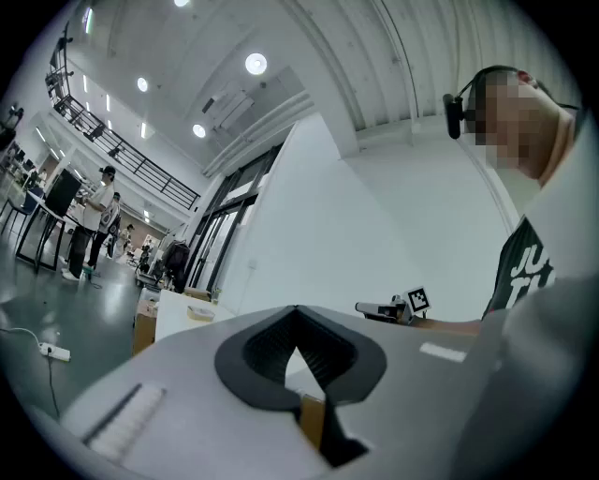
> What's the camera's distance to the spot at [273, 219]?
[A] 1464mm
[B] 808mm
A
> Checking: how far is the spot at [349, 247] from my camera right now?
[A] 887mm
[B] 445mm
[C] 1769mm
A
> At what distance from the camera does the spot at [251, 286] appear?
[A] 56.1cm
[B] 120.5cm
B
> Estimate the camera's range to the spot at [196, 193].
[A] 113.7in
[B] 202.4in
B
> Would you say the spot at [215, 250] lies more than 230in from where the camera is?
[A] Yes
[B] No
B
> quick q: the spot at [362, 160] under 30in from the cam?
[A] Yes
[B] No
B
